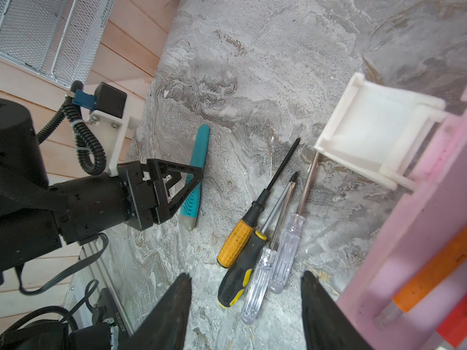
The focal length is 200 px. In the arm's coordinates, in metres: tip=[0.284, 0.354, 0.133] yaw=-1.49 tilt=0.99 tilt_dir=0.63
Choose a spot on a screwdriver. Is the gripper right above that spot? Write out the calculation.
Screwdriver: at (235, 243)
Spot straight below the gripper: (318, 263)
Offset right in the picture ≈ -0.084 m
Offset up in the picture ≈ 0.016 m
Picture right, in the arm's axes = (cos(yaw), sin(yaw)) = (cos(-1.49), sin(-1.49)) = (0.081, -0.997)
Picture up, in the arm's axes = (-sin(yaw), cos(yaw)) = (0.997, 0.081)
Move = offset right × picture right + offset up × picture up = -0.084 × (0.081, -0.997) + 0.016 × (0.997, 0.081) = (0.009, 0.085) m
Target = tip + move = (0.284, 0.354) + (0.009, 0.085) = (0.293, 0.439) m
Length of the move = √(0.009² + 0.085²) = 0.085 m
Lined up (within 0.02 m)? 0.085 ≥ 0.02, so no
